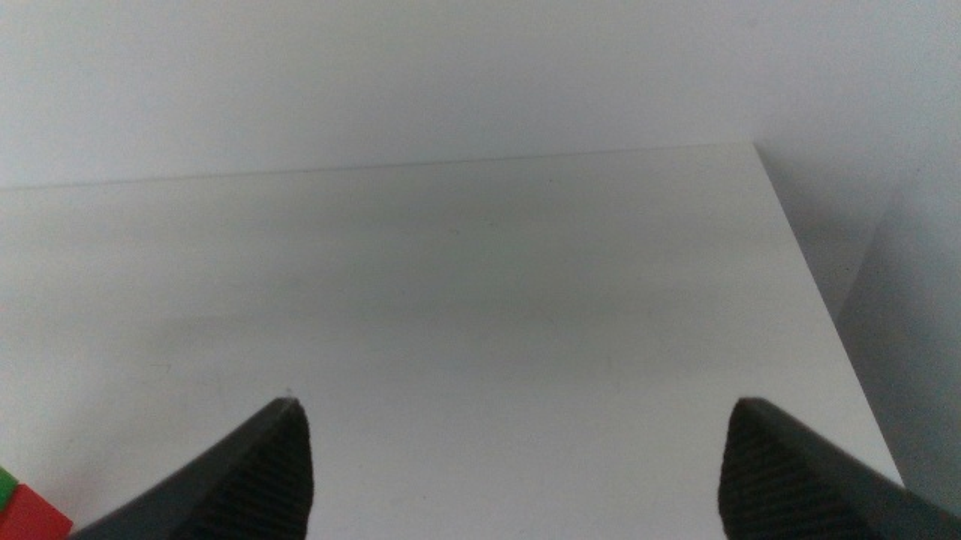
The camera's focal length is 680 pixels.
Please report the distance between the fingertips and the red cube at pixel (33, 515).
35.1 cm
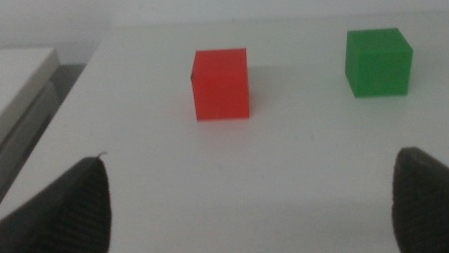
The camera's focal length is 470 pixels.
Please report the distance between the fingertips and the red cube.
30.7 cm
